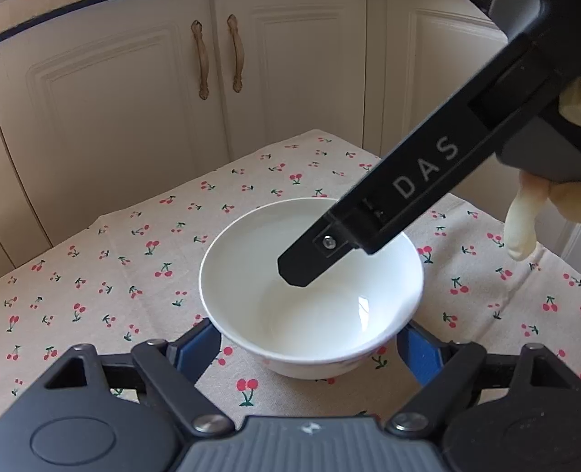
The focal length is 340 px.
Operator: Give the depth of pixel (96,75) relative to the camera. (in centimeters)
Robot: Somewhere near 40.6 cm.
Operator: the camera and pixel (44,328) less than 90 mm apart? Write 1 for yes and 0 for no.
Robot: 0
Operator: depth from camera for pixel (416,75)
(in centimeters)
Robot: It's 63.3 cm away.
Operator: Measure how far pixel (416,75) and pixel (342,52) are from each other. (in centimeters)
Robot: I get 16.9 cm.
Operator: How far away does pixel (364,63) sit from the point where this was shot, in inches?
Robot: Approximately 28.2 in.
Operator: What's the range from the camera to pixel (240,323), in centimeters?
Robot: 16.3 cm.
